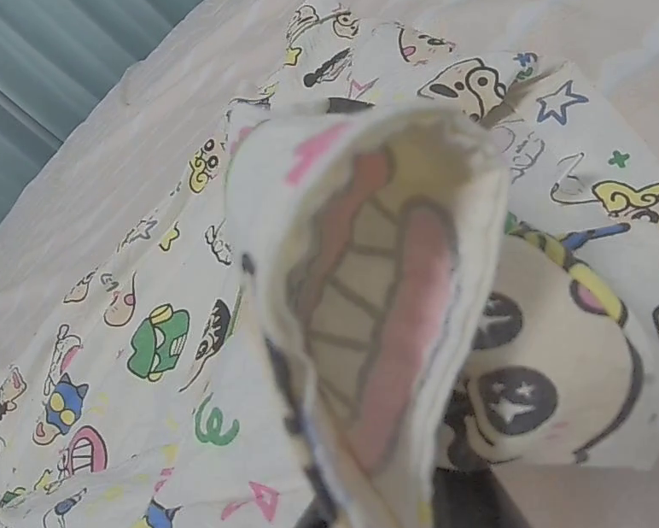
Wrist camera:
Q: What's the camera-distance offset of the spot at pixel 23,136 beyond the spot at pixel 115,226? Measure in millimetres. Return JSON.
A: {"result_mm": 927}
Q: I want the one farther from the camera, the spot at pixel 83,274 or the spot at pixel 147,303. Return JSON.
A: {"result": "spot at pixel 83,274"}
Q: Which one is less deep in the scene, the spot at pixel 22,325 or the spot at pixel 111,50? Return JSON.
A: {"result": "spot at pixel 22,325"}
Q: Depth of the spot at pixel 642,117 from the viewer? Measure in millimetres. Return JSON.
A: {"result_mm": 138}
